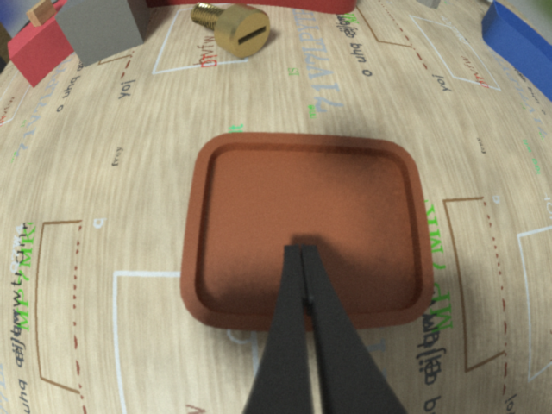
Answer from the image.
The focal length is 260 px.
The box seen at (x=40, y=48) is at a depth of 0.148 m.
Relative to the camera, the bolt seen at (x=234, y=27) sits at a depth of 0.134 m.
Pixel (x=423, y=203) is at a depth of 0.117 m.
